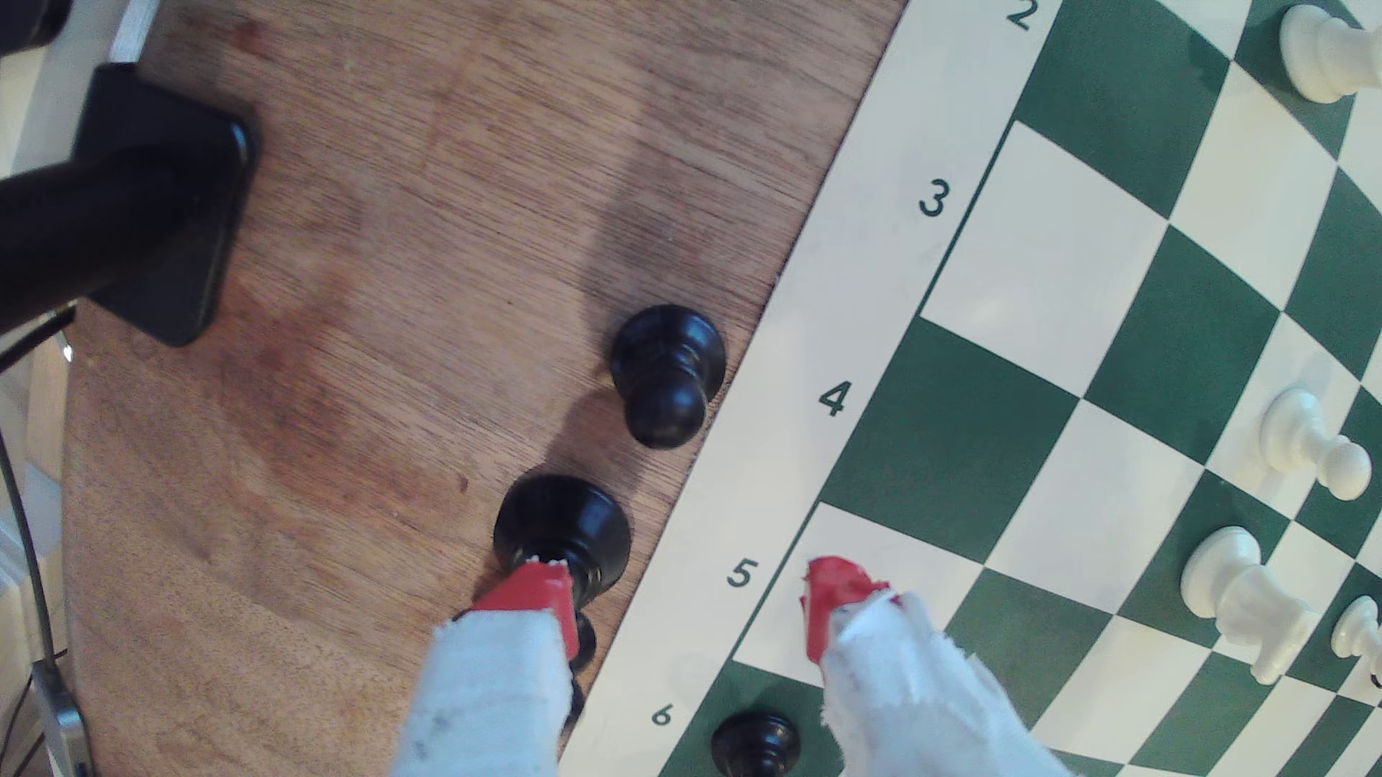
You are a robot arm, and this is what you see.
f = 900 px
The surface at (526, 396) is 0.0 inches above the work surface.
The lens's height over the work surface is 5.5 inches.
